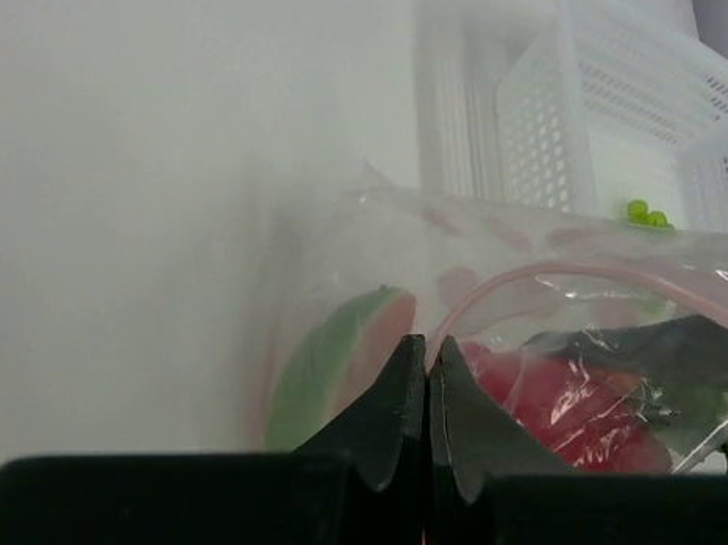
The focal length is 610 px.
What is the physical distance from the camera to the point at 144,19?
33.7 centimetres

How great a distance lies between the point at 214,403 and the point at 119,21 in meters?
0.20

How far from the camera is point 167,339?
304 mm

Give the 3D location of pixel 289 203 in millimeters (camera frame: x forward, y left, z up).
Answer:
(359, 42, 40)

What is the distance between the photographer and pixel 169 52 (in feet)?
1.12

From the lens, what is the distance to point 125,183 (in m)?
0.31

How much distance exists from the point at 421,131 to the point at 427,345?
1.038ft

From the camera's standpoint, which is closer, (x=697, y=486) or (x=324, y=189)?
(x=697, y=486)

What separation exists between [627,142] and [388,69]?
0.28 m

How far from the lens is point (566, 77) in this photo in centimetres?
37.6

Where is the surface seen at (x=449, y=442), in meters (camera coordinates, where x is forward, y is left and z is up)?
(0.082, -0.012, -0.023)

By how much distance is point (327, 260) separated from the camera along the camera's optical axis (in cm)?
36.3

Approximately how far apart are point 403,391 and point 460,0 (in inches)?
18.03

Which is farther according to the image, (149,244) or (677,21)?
(677,21)

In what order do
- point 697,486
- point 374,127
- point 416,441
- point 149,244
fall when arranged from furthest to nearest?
1. point 374,127
2. point 149,244
3. point 416,441
4. point 697,486

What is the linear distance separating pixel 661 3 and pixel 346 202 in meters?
0.56

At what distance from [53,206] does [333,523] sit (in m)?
0.29

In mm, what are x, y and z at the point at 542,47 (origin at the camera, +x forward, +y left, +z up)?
(414, -125, 157)

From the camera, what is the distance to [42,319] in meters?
0.28

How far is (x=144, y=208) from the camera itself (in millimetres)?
313

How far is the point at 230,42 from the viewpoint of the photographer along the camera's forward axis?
0.36 m

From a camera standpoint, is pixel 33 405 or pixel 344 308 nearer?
pixel 33 405

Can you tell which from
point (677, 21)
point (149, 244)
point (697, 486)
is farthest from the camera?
point (677, 21)
